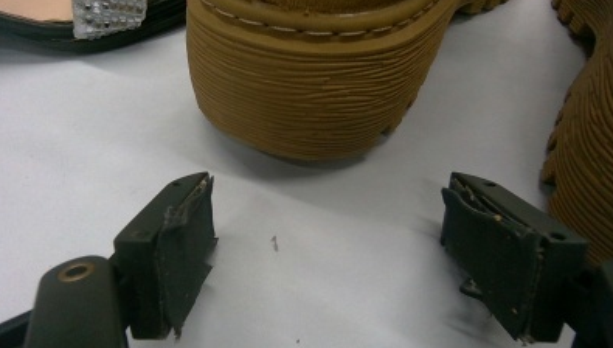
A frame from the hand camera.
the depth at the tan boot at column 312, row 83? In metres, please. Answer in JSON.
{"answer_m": 0.09}
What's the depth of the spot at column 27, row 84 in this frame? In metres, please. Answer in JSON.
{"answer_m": 0.15}
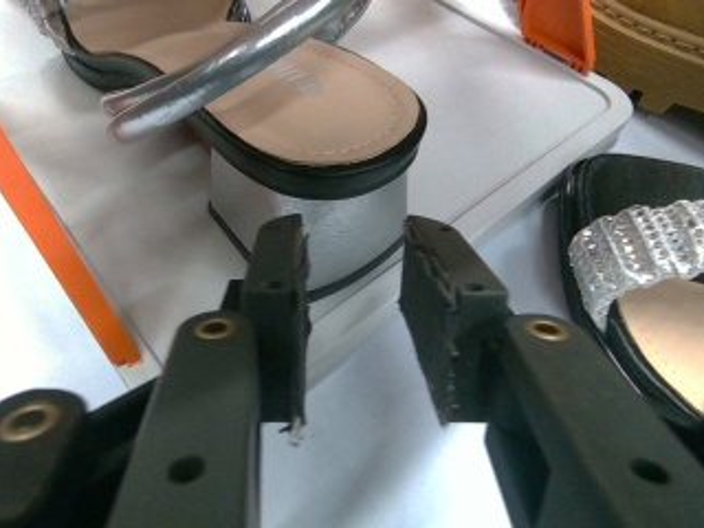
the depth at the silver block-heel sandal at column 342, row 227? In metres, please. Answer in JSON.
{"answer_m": 0.12}
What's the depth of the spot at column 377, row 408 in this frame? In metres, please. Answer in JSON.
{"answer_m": 0.14}
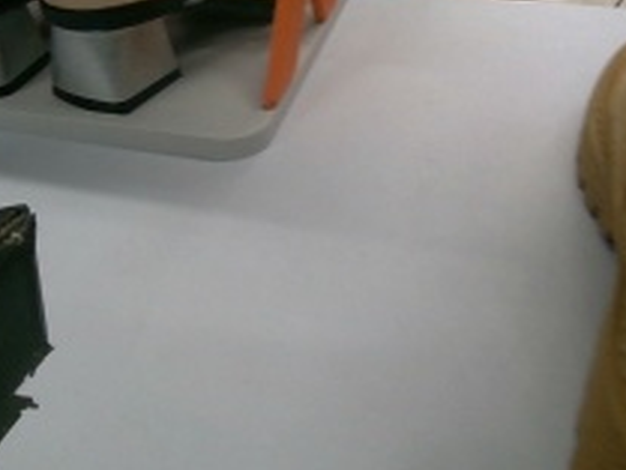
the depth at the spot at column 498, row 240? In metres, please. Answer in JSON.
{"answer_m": 0.26}
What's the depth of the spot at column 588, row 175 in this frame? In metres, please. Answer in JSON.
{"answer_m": 0.27}
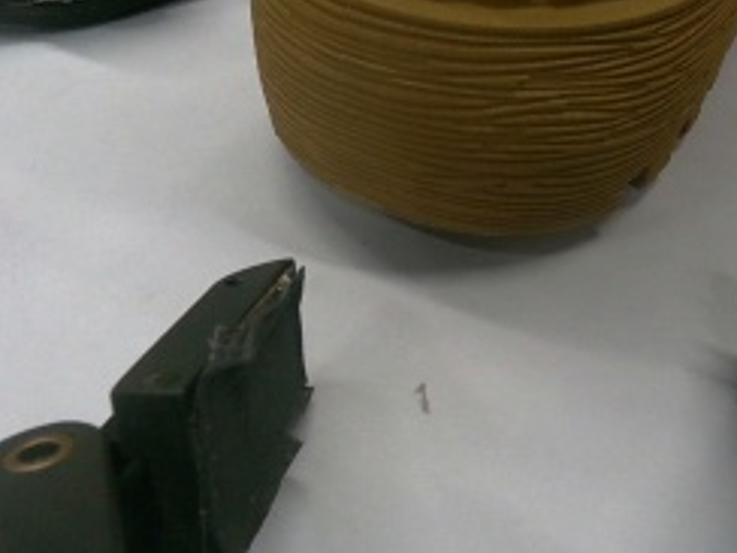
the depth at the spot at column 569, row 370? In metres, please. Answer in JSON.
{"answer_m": 0.11}
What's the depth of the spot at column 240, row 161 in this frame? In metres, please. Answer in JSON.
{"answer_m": 0.15}
